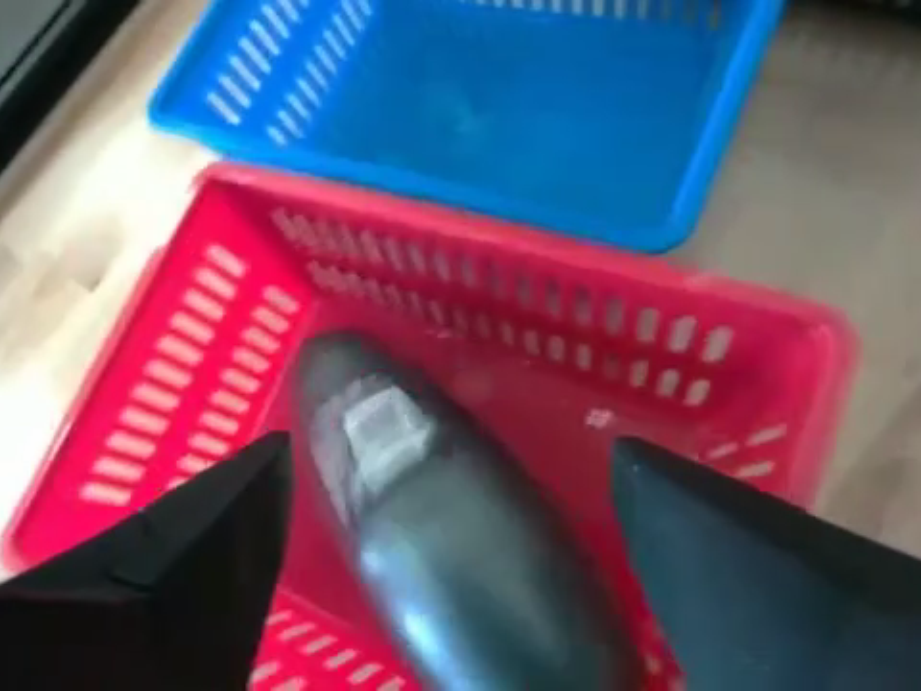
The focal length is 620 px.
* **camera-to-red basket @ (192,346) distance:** 0.177m
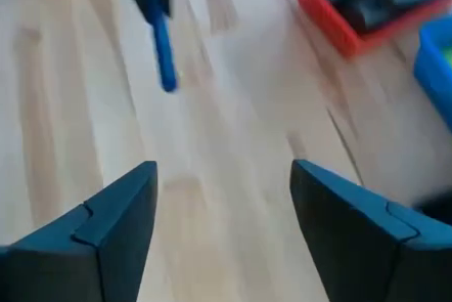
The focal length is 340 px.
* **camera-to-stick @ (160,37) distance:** 0.215m
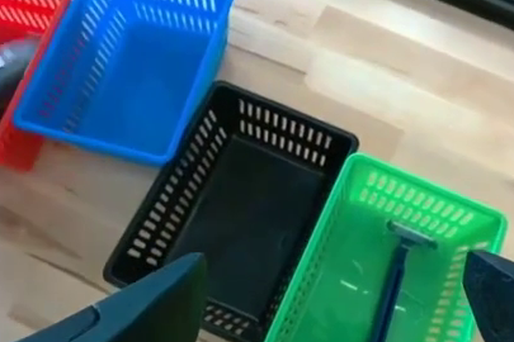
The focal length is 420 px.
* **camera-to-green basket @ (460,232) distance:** 0.302m
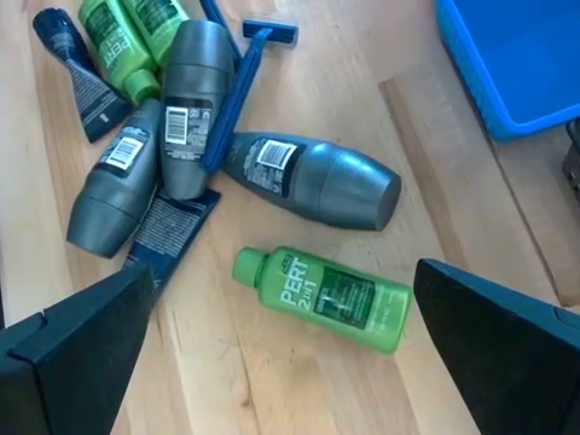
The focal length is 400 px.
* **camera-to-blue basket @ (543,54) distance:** 0.220m
